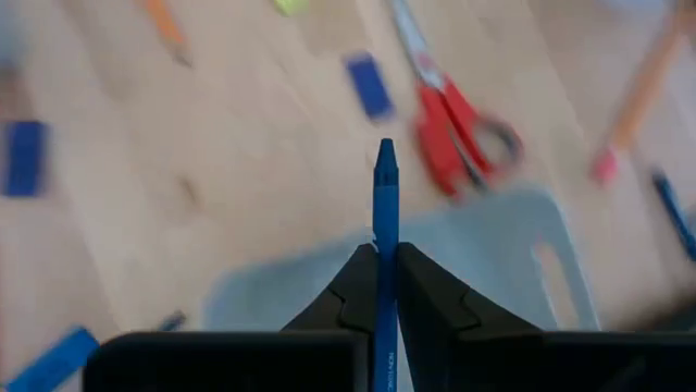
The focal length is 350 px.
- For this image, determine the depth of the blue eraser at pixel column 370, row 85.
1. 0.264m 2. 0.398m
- 1. 0.264m
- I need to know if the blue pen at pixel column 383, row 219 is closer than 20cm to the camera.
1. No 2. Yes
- 2. Yes
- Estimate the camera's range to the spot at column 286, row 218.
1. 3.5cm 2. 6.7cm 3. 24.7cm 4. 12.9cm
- 3. 24.7cm
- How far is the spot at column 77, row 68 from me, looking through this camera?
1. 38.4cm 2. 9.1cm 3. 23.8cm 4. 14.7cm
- 3. 23.8cm
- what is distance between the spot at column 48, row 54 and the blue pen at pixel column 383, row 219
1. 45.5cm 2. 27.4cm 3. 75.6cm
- 2. 27.4cm
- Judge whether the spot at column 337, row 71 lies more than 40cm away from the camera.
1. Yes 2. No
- 2. No
